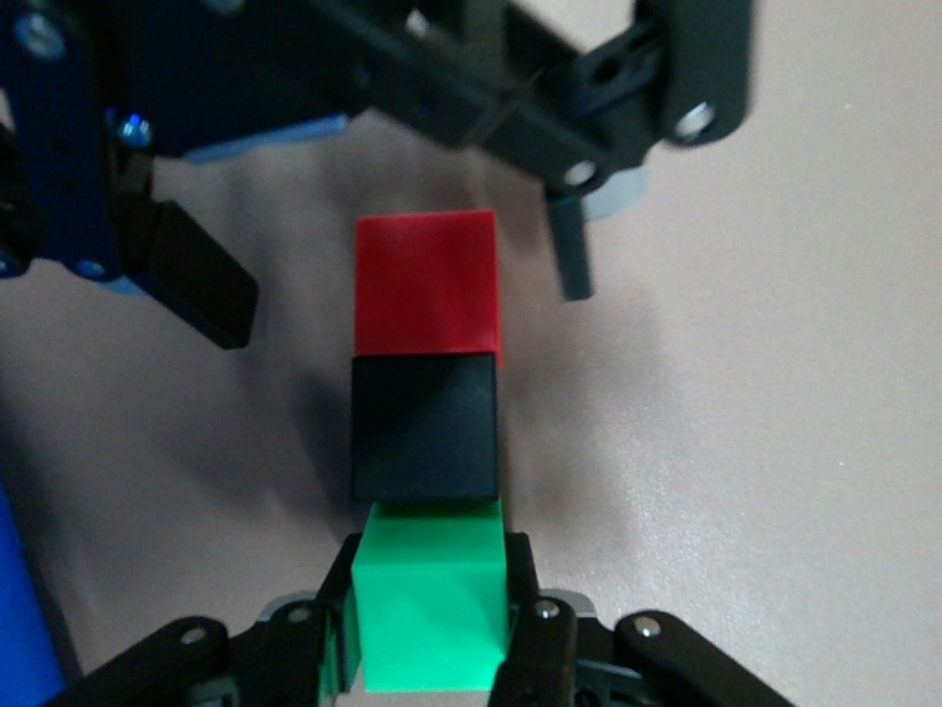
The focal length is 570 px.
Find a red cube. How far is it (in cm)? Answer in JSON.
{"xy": [427, 283], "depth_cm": 13.5}
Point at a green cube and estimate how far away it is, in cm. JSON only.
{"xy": [433, 616], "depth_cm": 12.2}
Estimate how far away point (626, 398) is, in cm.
16.6
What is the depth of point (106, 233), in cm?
10.2
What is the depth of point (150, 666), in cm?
9.9
